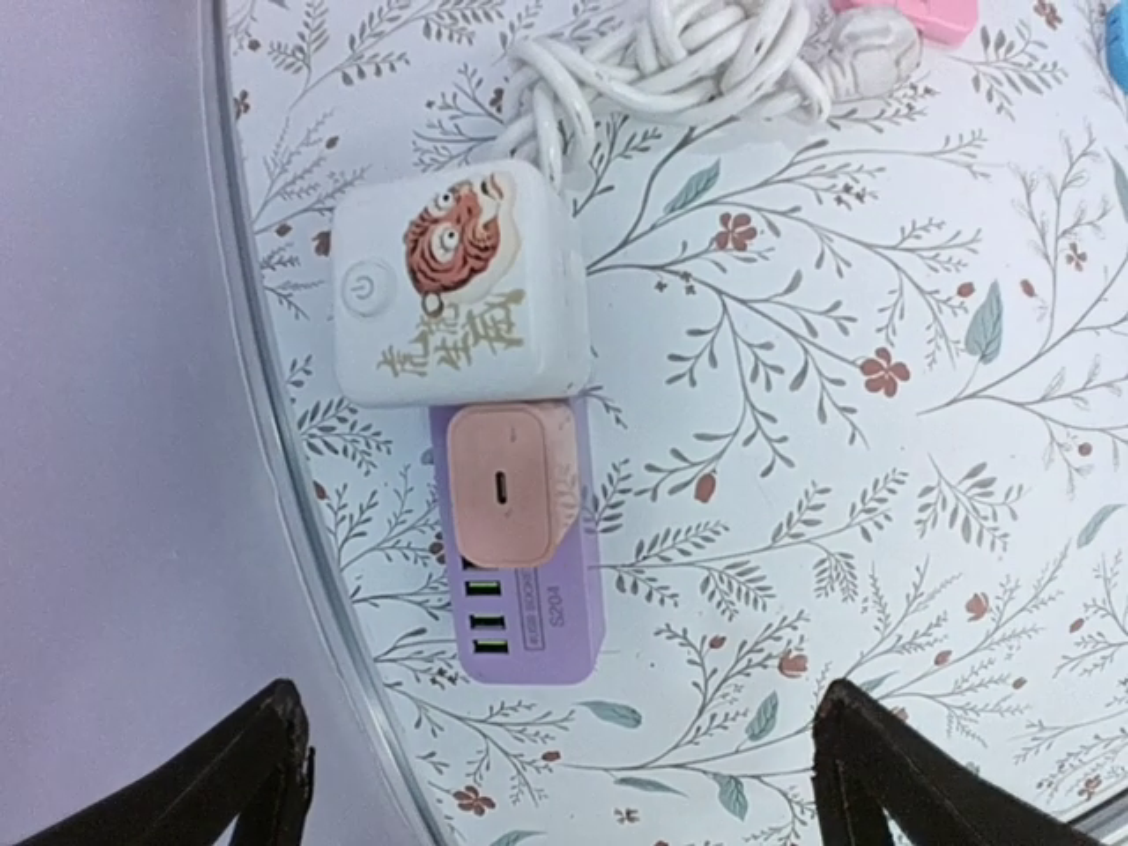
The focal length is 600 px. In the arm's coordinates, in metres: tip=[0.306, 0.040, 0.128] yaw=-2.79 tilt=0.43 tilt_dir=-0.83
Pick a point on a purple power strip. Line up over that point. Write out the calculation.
Purple power strip: at (531, 626)
Going straight down, the gripper lands at: (620, 543)
Offset right in the picture ~ -0.028 m
Offset up in the picture ~ -0.023 m
Picture right, in the arm's axes = (cos(yaw), sin(yaw)) = (cos(-2.79), sin(-2.79)) = (-0.939, -0.344)
Picture up, in the arm's axes = (-sin(yaw), cos(yaw)) = (0.344, -0.939)
Move = offset right * picture right + offset up * picture up = -0.028 * (-0.939, -0.344) + (-0.023) * (0.344, -0.939) = (0.018, 0.031) m
Target = tip + move = (0.306, 0.040) + (0.018, 0.031) = (0.324, 0.071) m
Length of the move = sqrt(0.018**2 + 0.031**2) = 0.036 m
Lined up before moving (within 0.02 m)? 0.036 >= 0.02, so no
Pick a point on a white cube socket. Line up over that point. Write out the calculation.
White cube socket: at (460, 286)
Going straight down, the gripper lands at: (620, 543)
Offset right in the picture ~ -0.030 m
Offset up in the picture ~ 0.079 m
Picture right, in the arm's axes = (cos(yaw), sin(yaw)) = (cos(-2.79), sin(-2.79)) = (-0.939, -0.344)
Picture up, in the arm's axes = (-sin(yaw), cos(yaw)) = (0.344, -0.939)
Move = offset right * picture right + offset up * picture up = -0.030 * (-0.939, -0.344) + 0.079 * (0.344, -0.939) = (0.055, -0.064) m
Target = tip + move = (0.306, 0.040) + (0.055, -0.064) = (0.361, -0.024) m
Length of the move = sqrt(0.055**2 + (-0.064)**2) = 0.084 m
Lined up before moving (within 0.02 m)? 0.084 >= 0.02, so no
